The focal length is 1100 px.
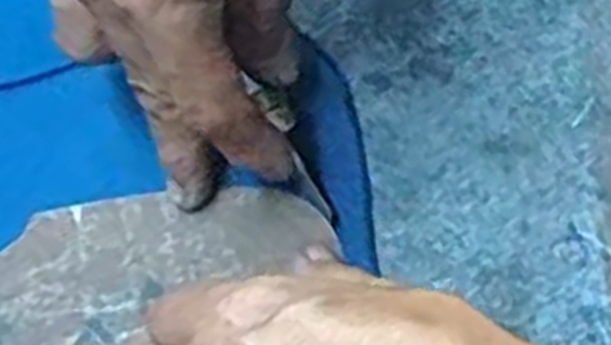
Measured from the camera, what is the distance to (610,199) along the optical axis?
0.374m

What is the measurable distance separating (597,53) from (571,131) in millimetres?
32

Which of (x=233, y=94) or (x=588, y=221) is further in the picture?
(x=588, y=221)

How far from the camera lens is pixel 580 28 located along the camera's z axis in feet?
1.298

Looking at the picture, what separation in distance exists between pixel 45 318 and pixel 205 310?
0.093 m

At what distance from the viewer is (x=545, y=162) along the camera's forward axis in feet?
1.249

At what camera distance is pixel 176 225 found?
0.383 metres

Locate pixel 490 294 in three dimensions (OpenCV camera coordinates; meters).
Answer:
(0.062, 0.041, 0.368)

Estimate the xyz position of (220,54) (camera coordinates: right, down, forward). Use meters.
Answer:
(-0.024, -0.034, 0.320)

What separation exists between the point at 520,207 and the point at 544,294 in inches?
1.25

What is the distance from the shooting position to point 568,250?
37.0 centimetres

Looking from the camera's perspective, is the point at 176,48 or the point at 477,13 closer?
the point at 176,48

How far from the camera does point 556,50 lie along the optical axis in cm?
39.5

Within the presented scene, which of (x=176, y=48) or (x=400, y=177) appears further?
(x=400, y=177)

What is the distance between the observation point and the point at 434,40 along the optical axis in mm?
400

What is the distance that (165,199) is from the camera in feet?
1.262

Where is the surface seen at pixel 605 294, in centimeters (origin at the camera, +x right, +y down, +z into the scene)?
(10.1, 4.1, 36.4)

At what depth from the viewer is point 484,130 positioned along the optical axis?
0.387m

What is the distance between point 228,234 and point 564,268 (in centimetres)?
11.4

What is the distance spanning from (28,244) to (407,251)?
0.417 feet

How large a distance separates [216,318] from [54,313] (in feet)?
0.320
